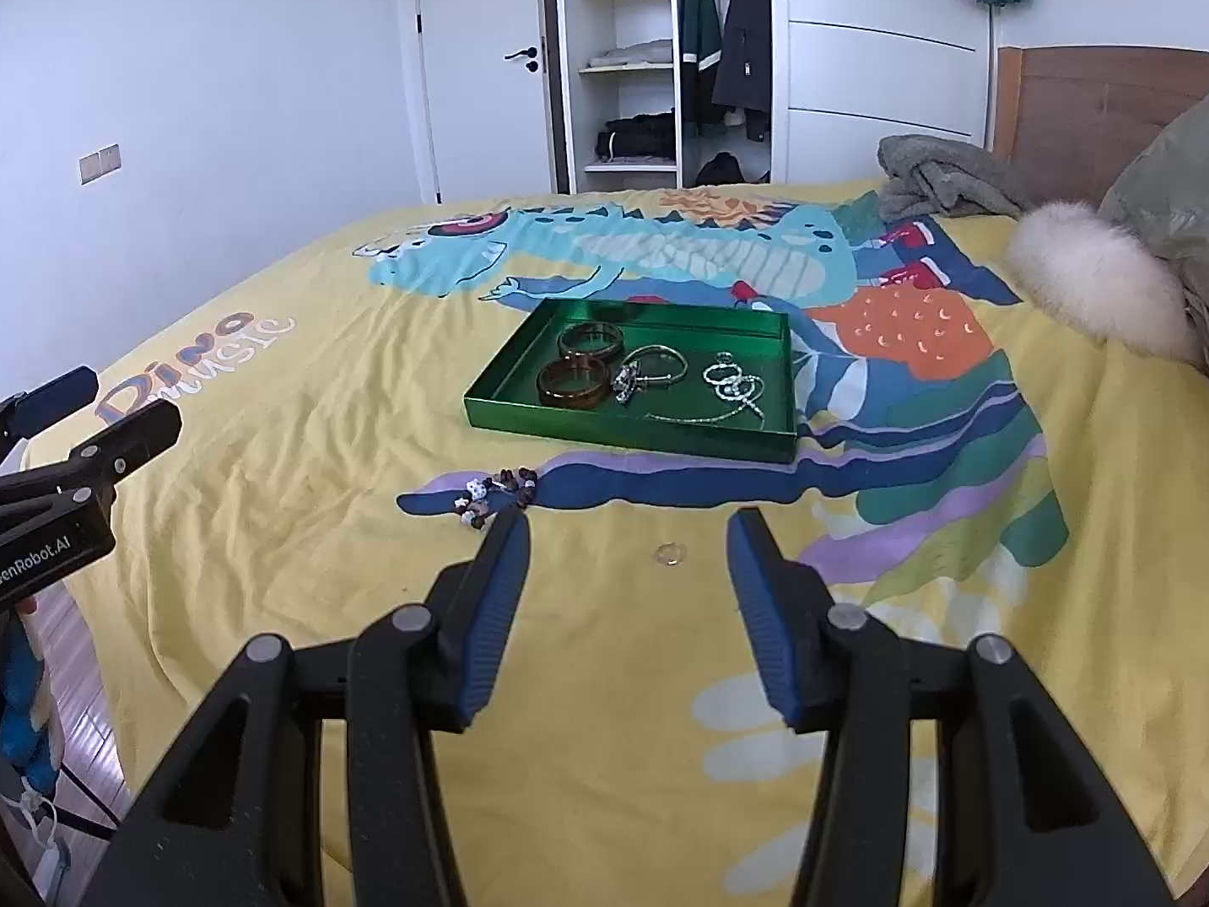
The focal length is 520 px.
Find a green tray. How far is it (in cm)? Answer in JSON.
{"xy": [628, 429], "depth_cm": 44.0}
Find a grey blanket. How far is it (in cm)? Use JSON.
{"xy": [938, 176], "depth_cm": 74.6}
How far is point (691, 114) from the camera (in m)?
1.623
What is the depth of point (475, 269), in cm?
83.5
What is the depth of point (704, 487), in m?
0.402
